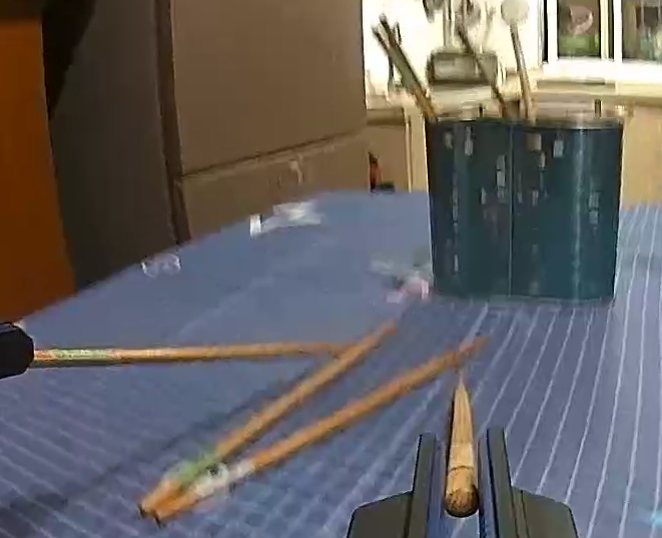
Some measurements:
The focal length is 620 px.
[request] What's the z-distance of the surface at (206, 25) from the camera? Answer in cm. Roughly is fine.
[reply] About 94 cm from the camera.
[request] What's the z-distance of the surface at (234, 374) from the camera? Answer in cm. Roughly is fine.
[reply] About 39 cm from the camera.
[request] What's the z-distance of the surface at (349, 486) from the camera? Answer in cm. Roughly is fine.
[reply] About 27 cm from the camera.
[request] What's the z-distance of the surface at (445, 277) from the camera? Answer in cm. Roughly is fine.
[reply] About 48 cm from the camera.
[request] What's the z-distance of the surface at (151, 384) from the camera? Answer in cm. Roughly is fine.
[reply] About 38 cm from the camera.
